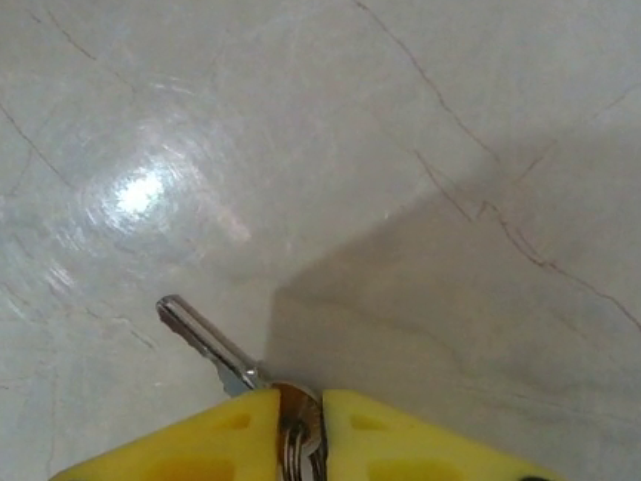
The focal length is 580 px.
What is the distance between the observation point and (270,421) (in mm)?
81

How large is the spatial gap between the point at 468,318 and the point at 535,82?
3.4 centimetres

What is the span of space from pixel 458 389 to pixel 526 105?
0.043 m

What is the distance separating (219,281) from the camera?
0.091 meters

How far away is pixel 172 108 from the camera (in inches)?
3.26

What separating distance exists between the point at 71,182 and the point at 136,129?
0.048 feet

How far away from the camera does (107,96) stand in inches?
3.29

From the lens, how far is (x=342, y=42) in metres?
0.076

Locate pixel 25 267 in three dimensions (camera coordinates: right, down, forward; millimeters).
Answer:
(-50, 5, 96)

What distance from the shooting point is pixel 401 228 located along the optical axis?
0.083m

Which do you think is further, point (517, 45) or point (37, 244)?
point (37, 244)

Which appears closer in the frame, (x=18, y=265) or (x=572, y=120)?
(x=572, y=120)

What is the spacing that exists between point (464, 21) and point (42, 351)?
3.41 inches

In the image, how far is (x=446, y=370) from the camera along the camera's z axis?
3.51 inches

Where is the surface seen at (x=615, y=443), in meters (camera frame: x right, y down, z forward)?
(0.043, 0.030, 0.089)

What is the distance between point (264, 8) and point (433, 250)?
0.134 ft

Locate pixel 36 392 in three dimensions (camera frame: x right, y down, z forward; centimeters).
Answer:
(-5.1, 2.8, 10.4)

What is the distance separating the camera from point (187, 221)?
88 mm

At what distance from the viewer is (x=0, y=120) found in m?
0.088
